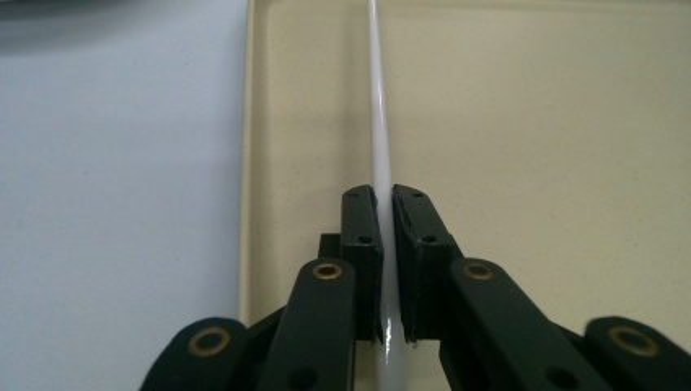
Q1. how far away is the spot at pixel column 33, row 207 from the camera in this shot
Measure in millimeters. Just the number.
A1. 111

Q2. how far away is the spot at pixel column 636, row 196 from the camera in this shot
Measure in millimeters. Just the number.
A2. 139

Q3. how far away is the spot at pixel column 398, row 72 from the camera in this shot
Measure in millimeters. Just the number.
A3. 162

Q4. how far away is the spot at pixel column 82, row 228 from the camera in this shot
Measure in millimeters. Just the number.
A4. 109

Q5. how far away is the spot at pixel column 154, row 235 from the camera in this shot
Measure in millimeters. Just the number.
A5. 111

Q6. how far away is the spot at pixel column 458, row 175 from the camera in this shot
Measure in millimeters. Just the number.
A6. 134

